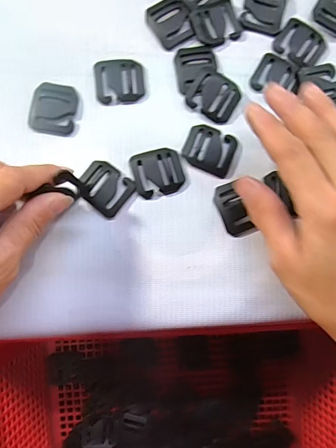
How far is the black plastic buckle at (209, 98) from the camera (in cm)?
26.8
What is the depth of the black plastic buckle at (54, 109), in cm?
26.4
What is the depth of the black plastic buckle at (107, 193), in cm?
25.8
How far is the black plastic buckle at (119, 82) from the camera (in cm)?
26.9
